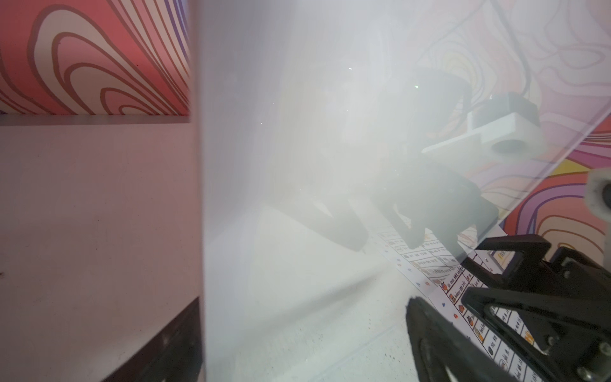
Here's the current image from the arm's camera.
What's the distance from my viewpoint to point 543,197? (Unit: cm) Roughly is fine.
49 centimetres
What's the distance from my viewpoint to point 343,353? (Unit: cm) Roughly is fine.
23 centimetres
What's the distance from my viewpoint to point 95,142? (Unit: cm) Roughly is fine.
26 centimetres
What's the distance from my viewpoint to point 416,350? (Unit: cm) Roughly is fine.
9 centimetres
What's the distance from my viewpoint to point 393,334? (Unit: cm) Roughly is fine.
26 centimetres
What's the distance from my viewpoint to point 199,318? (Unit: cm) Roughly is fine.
9 centimetres
